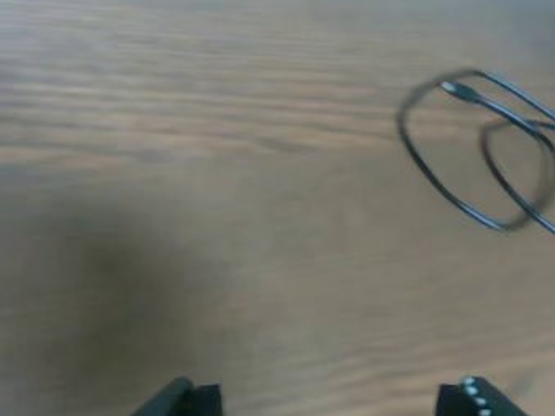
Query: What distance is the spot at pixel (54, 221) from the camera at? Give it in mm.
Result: 293 millimetres
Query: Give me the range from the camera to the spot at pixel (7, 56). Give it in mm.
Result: 341 millimetres
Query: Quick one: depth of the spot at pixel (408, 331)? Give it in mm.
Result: 308 millimetres
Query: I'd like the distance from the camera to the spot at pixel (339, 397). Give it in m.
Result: 0.278 metres
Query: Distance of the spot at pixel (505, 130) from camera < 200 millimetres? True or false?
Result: false
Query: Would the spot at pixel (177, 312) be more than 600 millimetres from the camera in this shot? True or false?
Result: false
